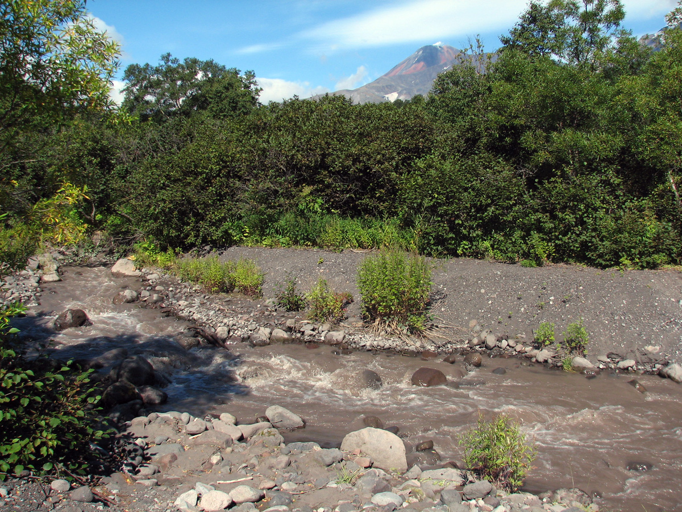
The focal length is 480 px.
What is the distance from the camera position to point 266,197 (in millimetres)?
13695

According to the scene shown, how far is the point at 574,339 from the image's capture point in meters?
8.30

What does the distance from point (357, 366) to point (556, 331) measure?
3639 millimetres

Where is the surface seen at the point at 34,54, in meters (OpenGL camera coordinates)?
(-2.80, 1.84, -4.38)

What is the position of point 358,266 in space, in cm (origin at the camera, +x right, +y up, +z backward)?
(40, -24, -1108)

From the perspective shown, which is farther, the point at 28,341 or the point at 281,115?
the point at 281,115

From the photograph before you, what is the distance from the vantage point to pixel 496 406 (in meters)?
6.80

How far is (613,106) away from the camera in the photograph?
10.3m

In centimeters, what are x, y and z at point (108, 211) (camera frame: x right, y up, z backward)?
(-833, 160, -1717)

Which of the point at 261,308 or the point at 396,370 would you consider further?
the point at 261,308

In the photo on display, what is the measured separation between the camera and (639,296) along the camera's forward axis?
864cm

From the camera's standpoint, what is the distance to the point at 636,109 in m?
9.99

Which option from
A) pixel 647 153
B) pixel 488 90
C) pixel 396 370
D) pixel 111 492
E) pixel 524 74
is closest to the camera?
pixel 111 492

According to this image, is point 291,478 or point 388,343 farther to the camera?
point 388,343

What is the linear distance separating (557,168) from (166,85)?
29.5 m

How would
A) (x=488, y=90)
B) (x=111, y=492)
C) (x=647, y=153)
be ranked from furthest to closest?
(x=488, y=90), (x=647, y=153), (x=111, y=492)

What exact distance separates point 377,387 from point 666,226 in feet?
22.1

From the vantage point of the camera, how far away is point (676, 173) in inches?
387

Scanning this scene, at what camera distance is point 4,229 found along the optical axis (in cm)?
511

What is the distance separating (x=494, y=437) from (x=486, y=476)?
1.36ft

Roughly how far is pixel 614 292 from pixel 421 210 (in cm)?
447

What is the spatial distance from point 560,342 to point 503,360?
1.06 m

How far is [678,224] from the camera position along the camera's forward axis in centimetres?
957
